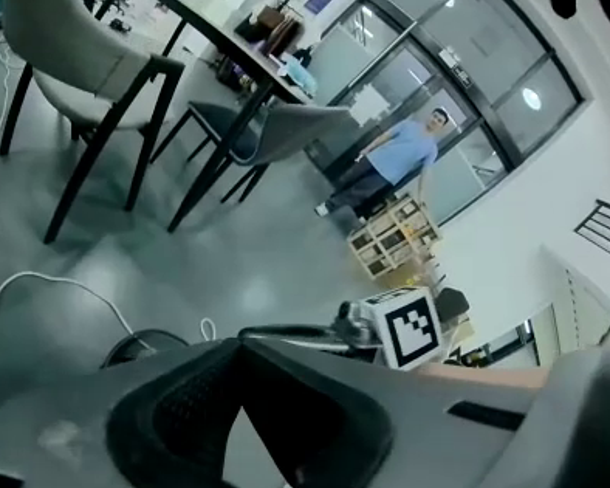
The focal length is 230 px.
Find out if pixel [438, 157] is farther than 1.9 metres from the camera -> Yes.
Which is at a greater distance from the camera, pixel [93, 245] or pixel [403, 237]? Tell me briefly. -> Pixel [403, 237], by depth.
Is pixel [217, 251] nearer to the camera than pixel [31, 192], or the other way round? Tell me briefly. -> That's pixel [31, 192].
Depth to pixel [253, 73], please. Use meters. Roughly is fine. Tell me briefly. -> 0.62 metres or so.
Quick one: depth of pixel [338, 62] (meters)? Roughly is fine. Tell me briefly. -> Its depth is about 3.16 metres.
